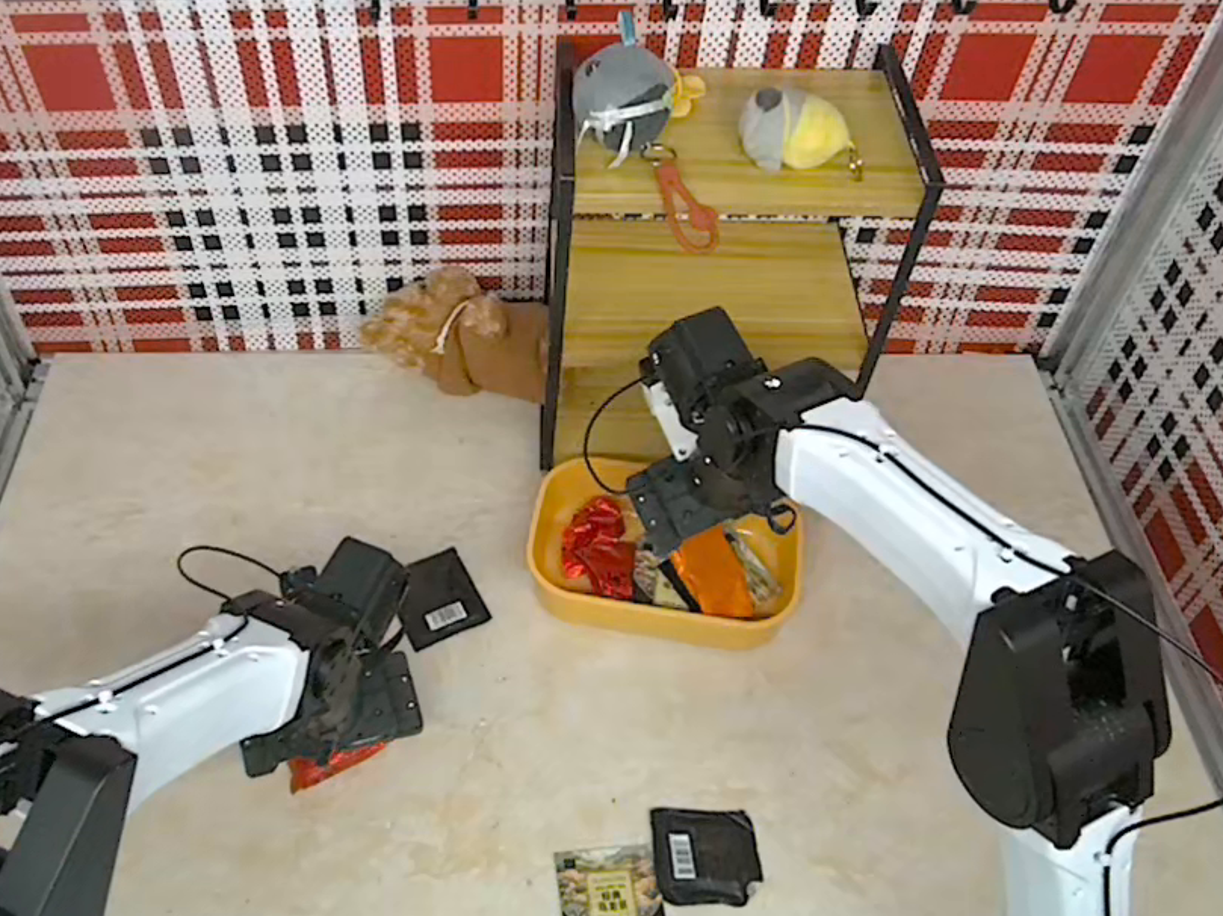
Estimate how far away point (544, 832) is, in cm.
91.0
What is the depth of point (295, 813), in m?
0.918
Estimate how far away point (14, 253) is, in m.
1.174
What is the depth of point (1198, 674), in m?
1.045
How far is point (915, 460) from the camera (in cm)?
63.6
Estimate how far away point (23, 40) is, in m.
0.984
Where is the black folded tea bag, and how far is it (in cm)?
(703, 856), 88.2 cm
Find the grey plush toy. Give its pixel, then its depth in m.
(622, 91), 0.870 m
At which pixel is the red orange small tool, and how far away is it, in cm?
(694, 225), 86.2 cm
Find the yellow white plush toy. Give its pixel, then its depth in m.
(782, 130), 0.866 m
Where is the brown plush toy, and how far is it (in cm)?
(445, 324), 115.3 cm
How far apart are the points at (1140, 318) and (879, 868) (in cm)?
66.1
